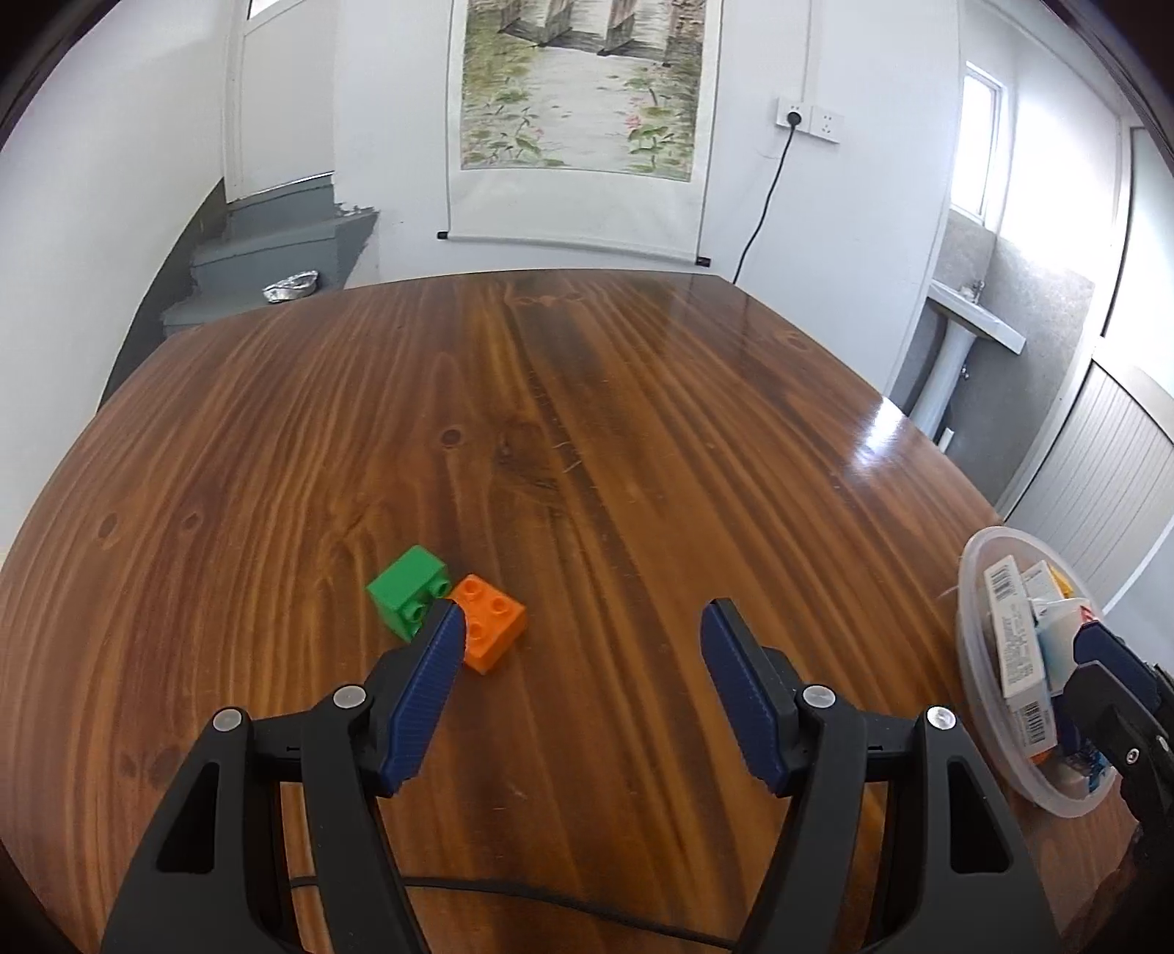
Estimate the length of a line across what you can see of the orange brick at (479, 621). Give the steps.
Real span ≈ 3.4 cm
Endpoints: (449, 596), (509, 647)
Span in pixels = √((509 - 449)² + (647 - 596)²) = 79 px
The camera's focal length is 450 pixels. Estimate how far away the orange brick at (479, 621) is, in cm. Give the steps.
Distance = focal length × real span / span in pixels = 450 × 3.4 / 79 = 19.4 cm
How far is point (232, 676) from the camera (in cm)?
16.0
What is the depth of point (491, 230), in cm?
113.8
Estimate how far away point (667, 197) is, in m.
0.972
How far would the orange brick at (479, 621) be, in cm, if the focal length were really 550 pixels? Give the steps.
Distance = focal length × real span / span in pixels = 550 × 3.4 / 79 = 23.7 cm
